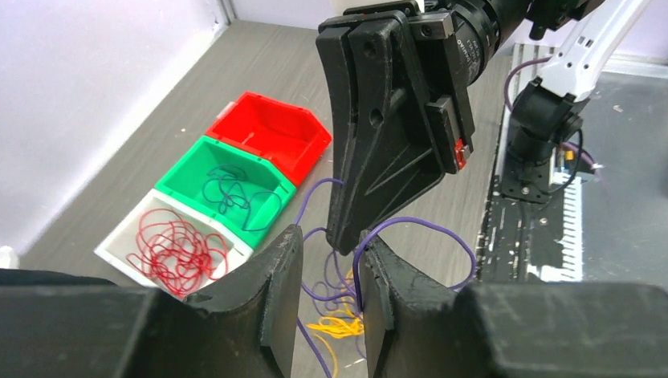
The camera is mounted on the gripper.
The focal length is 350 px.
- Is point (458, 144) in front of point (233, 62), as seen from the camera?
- Yes.
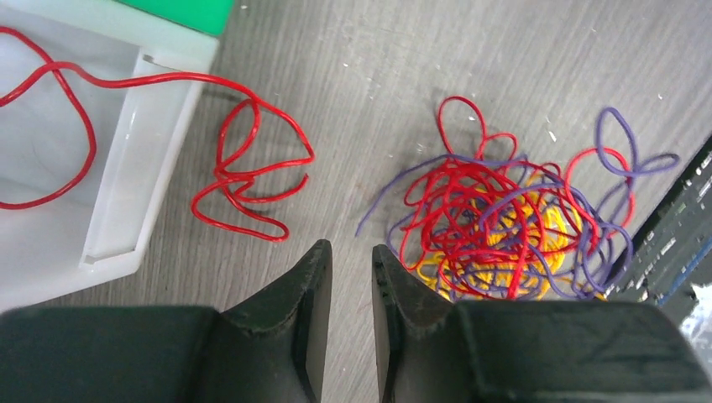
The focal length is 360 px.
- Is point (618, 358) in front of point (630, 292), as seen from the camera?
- Yes.
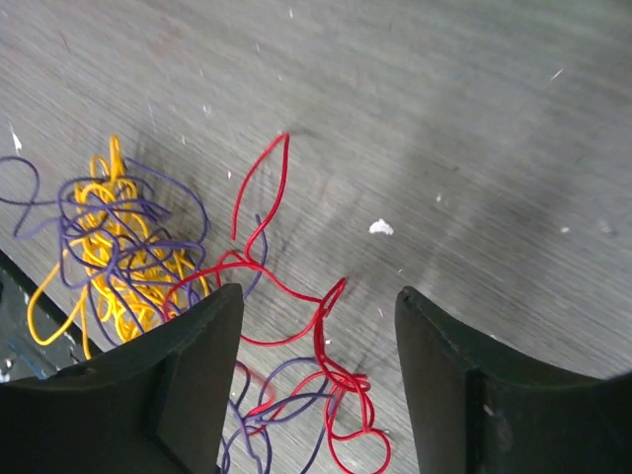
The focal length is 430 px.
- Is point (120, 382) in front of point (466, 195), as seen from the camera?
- Yes.
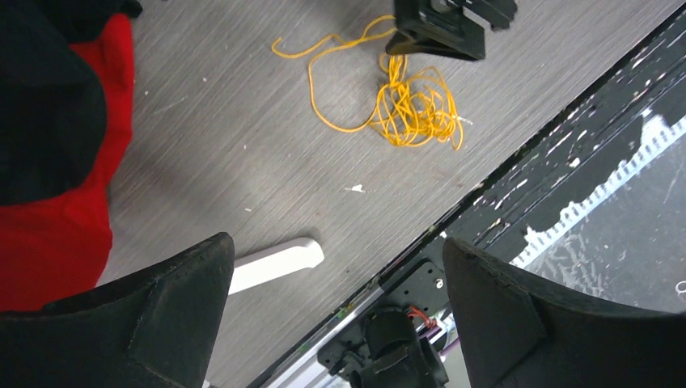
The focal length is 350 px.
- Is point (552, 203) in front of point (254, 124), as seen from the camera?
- No.
